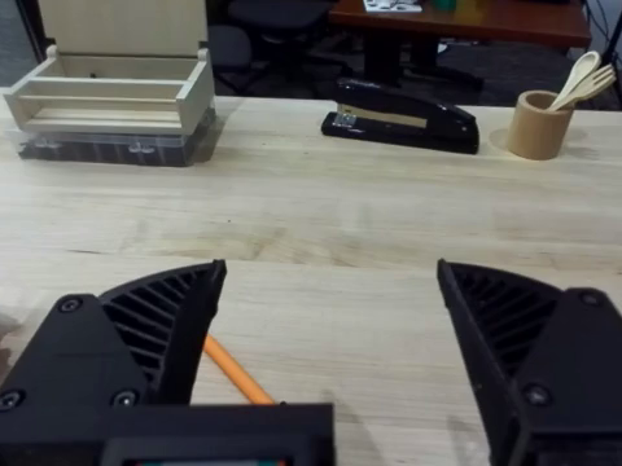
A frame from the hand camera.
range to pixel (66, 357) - 12.2 cm
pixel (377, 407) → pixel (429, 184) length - 25.9 cm
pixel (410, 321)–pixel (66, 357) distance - 27.3 cm
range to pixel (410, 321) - 35.7 cm
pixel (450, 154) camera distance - 53.4 cm
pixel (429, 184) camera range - 49.0 cm
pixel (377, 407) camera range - 30.5 cm
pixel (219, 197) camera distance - 47.9 cm
